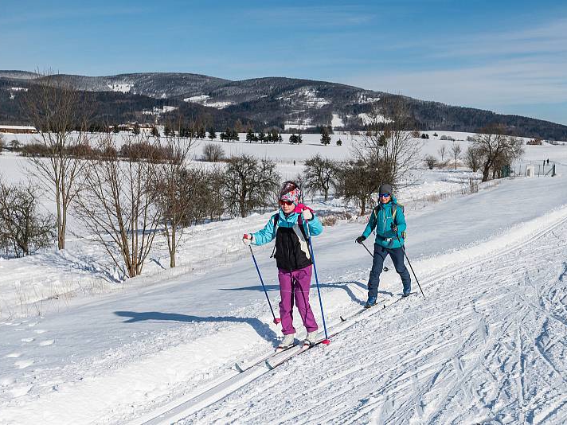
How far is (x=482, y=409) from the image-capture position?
14.2ft

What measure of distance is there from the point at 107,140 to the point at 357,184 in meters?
24.5

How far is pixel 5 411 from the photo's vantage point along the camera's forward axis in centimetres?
452

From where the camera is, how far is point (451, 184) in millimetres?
62628

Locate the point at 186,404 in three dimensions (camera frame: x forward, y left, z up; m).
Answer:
(4.96, 0.95, -1.88)

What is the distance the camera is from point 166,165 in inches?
778

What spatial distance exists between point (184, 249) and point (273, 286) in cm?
1541

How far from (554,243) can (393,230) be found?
24.9 feet

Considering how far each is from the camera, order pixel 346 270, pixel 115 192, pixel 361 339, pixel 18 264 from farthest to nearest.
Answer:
pixel 18 264 → pixel 115 192 → pixel 346 270 → pixel 361 339

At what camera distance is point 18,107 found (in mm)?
24647

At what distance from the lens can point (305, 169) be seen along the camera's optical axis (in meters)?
66.8

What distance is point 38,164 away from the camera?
76.7ft

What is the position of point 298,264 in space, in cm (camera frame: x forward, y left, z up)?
(644, -19, -66)

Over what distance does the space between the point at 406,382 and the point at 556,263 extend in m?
7.49

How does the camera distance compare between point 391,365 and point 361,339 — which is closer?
point 391,365

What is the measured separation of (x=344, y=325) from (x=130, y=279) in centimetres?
1153

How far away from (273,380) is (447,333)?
253cm

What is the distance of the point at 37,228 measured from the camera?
35196mm

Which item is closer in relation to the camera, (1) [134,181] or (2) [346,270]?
(2) [346,270]

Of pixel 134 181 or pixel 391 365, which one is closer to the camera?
pixel 391 365

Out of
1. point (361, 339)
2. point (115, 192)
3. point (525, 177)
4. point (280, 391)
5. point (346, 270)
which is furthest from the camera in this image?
point (525, 177)

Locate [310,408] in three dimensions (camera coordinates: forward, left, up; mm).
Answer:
(4641, -244, -1794)

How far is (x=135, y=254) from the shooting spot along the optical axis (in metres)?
18.4
